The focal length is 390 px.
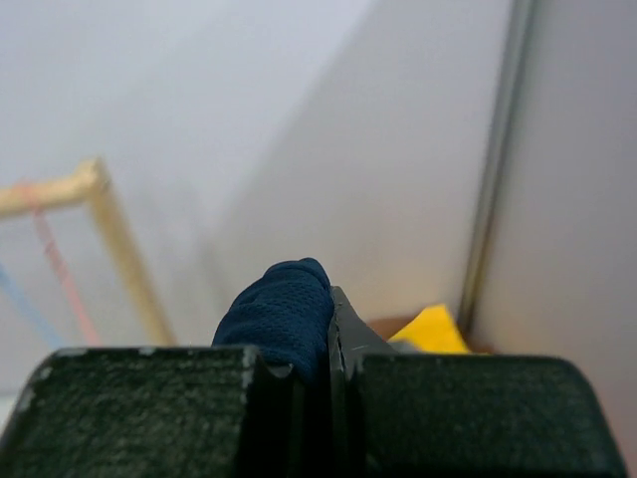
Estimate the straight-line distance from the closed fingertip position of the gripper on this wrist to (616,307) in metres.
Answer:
0.450

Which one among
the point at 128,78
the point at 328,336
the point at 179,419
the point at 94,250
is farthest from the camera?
the point at 94,250

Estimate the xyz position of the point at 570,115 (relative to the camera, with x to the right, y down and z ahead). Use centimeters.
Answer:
(31.3, -16.8, 48.3)

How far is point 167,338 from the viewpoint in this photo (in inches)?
18.50

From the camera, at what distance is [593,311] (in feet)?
1.567

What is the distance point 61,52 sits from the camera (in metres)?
0.496

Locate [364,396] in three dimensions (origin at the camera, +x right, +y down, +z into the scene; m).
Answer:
(0.004, 0.013, 0.035)

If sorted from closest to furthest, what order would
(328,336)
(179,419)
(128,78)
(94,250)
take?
(179,419) < (328,336) < (128,78) < (94,250)

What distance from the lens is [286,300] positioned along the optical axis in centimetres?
10.8

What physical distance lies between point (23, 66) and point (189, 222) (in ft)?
0.968

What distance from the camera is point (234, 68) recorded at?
20.97 inches

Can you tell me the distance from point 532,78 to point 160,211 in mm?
593

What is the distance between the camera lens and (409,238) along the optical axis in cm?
73.0

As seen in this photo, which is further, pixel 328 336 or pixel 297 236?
pixel 297 236

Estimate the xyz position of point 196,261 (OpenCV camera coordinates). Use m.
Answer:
(-0.217, 0.020, 0.709)

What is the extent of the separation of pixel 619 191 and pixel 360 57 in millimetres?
356

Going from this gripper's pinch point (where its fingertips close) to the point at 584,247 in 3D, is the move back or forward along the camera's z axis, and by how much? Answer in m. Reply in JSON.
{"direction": "forward", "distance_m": 0.335}

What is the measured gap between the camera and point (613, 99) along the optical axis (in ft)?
1.372

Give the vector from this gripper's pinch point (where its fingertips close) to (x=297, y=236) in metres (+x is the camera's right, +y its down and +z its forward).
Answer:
(-0.036, -0.041, 0.552)

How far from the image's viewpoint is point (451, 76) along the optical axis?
57.1cm

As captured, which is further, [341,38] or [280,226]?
[280,226]

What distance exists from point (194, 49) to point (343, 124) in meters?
0.228

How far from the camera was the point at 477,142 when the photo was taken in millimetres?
635

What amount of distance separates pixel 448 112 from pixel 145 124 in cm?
44.7

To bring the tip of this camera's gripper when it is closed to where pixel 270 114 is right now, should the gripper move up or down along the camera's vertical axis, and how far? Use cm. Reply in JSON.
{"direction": "up", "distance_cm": 21.4}

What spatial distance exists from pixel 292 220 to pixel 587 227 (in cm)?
42.6

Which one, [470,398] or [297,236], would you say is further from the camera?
[297,236]
